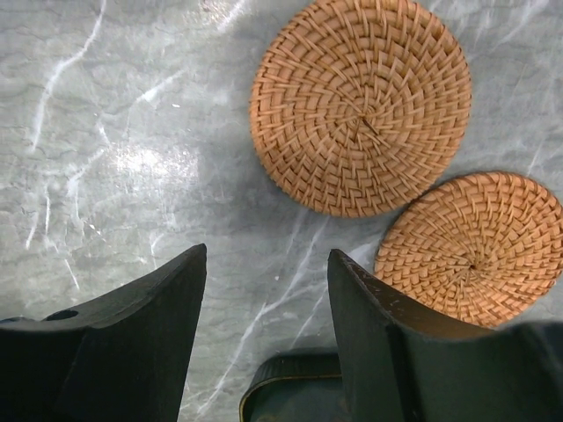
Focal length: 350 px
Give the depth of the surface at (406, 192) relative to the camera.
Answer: about 17.2 centimeters
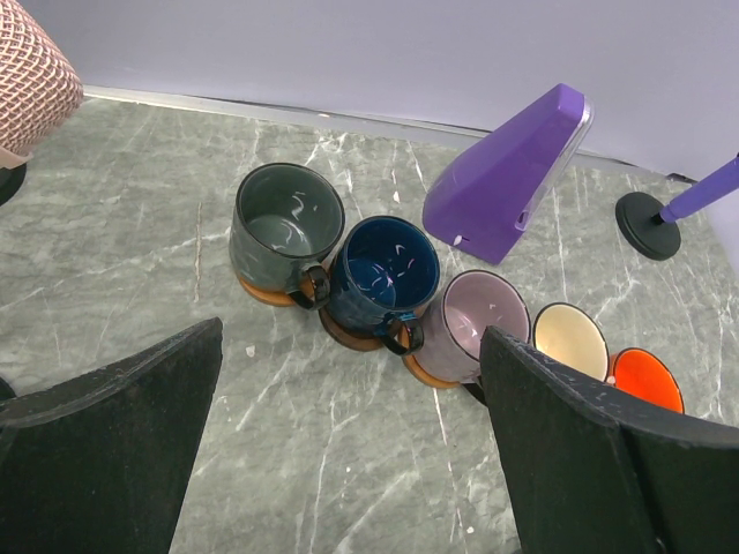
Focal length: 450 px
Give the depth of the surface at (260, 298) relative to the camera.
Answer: about 42.3 centimeters
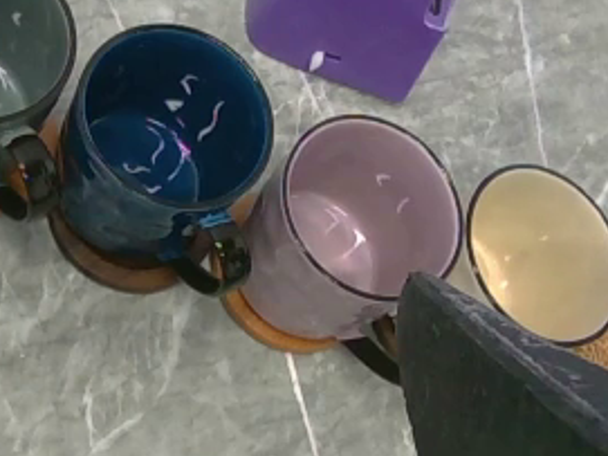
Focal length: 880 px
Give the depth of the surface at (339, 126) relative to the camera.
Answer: about 41.3 centimeters
